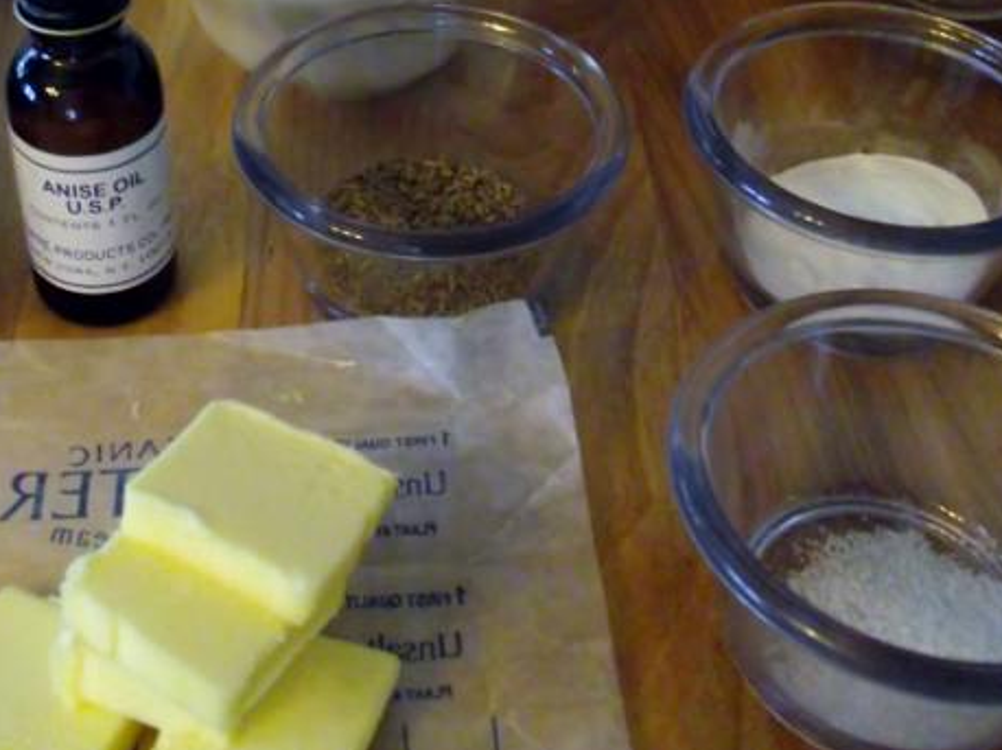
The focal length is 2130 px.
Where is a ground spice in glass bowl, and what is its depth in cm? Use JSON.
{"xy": [432, 158], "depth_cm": 50.9}
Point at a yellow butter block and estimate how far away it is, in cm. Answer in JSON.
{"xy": [261, 508], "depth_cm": 38.9}
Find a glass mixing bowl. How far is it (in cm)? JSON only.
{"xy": [880, 112], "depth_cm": 50.3}
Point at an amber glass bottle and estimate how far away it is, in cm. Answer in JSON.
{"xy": [88, 136], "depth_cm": 43.8}
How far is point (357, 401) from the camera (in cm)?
44.8
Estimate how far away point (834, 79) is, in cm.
50.1
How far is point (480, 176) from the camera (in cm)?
49.7
